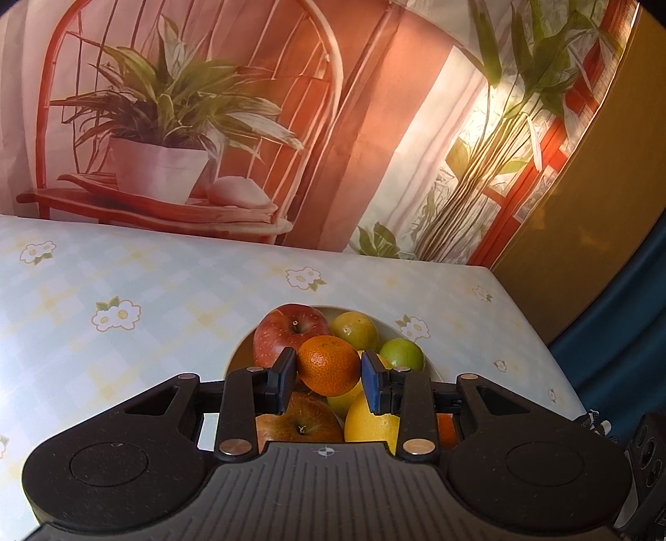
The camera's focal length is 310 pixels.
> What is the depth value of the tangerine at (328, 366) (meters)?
Roughly 0.137 m
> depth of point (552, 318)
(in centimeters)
Roughly 66.7 cm
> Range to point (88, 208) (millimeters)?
Roughly 356 mm
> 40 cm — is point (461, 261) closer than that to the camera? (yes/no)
No
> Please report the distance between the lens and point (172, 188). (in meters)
Roughly 0.373 m
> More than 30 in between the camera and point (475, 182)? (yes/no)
No
